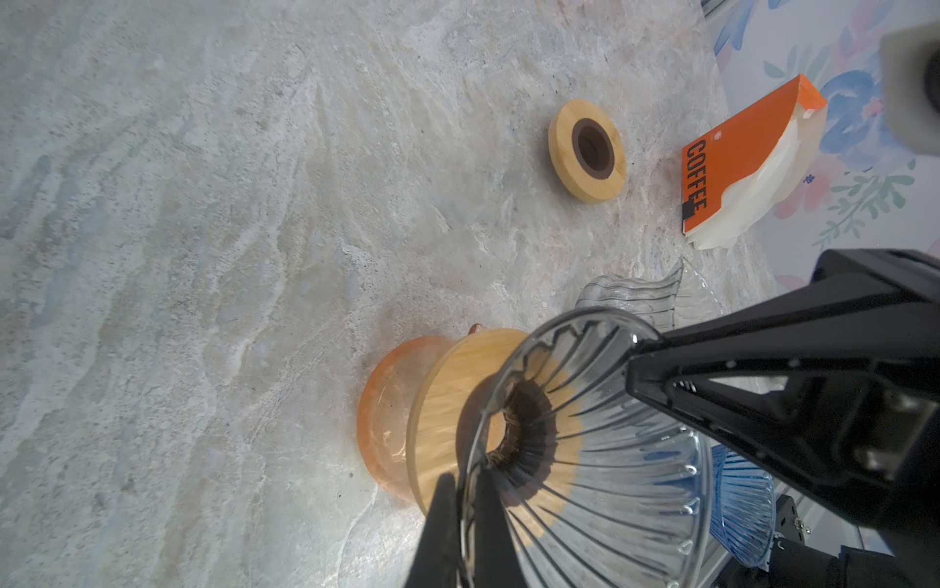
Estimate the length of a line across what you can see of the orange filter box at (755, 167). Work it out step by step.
Physical span ~ 11.2 cm
Edges: (726, 121), (776, 201)
Span in the image = sqrt((776 - 726)**2 + (201 - 121)**2) = 94 px
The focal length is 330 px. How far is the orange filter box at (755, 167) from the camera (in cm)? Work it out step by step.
Distance from the camera = focal length * physical span / span in the image = 330 * 11.2 / 94 = 39.3 cm
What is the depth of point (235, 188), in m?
0.209
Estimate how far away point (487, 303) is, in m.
0.285
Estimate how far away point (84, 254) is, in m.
0.173
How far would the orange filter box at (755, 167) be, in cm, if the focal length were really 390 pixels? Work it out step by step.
Distance from the camera = focal length * physical span / span in the image = 390 * 11.2 / 94 = 46.5 cm
